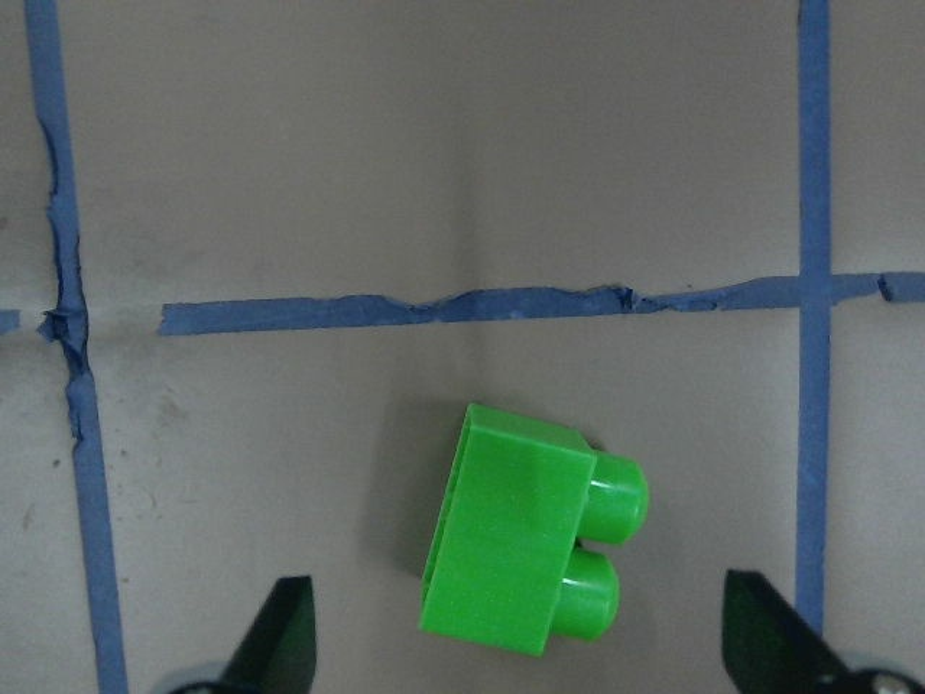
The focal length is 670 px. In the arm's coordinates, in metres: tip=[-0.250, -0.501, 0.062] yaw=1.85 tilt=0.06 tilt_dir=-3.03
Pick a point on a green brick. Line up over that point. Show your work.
Green brick: at (526, 542)
Going straight down, the gripper lands at: (506, 545)
Offset right in the image ≈ 0.005 m
Offset up in the image ≈ 0.001 m
Image right, in the arm's axes = (cos(yaw), sin(yaw)) = (cos(1.85), sin(1.85)) = (-0.276, 0.961)
Image up, in the arm's axes = (-sin(yaw), cos(yaw)) = (-0.961, -0.276)
Move = offset right * image right + offset up * image up = 0.005 * (-0.276, 0.961) + 0.001 * (-0.961, -0.276) = (-0.002, 0.005) m
Goal = tip + move = (-0.250, -0.501) + (-0.002, 0.005) = (-0.252, -0.496) m
Distance to move = sqrt((-0.002)^2 + 0.005^2) = 0.005 m
Lined up before the move (within 0.02 m)? 0.005 < 0.02, so yes
